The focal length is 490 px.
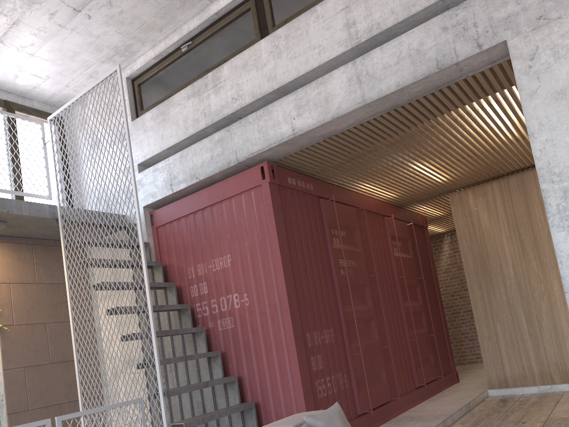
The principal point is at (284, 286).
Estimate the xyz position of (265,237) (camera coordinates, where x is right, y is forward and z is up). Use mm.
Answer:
(-196, 5138, 525)

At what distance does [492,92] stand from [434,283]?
473cm

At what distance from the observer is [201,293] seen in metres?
5.69

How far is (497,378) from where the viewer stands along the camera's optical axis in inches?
289

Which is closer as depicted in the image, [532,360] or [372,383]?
[372,383]

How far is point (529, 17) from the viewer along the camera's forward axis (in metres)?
3.56

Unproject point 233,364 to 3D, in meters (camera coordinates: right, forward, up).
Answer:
(-0.56, 5.40, -0.86)

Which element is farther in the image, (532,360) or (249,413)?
(532,360)

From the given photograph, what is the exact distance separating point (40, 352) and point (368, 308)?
4120 mm

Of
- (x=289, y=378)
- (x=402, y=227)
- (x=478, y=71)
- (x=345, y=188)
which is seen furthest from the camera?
(x=402, y=227)

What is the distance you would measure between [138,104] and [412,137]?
3.49m

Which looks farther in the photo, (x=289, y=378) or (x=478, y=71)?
(x=289, y=378)

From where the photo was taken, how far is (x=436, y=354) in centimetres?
818

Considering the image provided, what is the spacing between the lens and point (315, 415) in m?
3.07

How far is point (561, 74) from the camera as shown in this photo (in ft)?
11.3

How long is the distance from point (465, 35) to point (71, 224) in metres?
4.49

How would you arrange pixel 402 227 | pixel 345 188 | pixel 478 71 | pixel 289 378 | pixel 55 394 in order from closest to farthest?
pixel 478 71, pixel 289 378, pixel 55 394, pixel 345 188, pixel 402 227

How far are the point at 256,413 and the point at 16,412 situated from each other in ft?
9.11

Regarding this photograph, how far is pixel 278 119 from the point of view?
16.0 ft

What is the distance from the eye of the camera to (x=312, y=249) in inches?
220

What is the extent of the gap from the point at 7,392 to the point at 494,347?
21.6 feet

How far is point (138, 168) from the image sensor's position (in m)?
6.18

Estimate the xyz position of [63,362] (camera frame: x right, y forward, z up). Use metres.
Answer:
(-2.77, 6.12, -0.94)
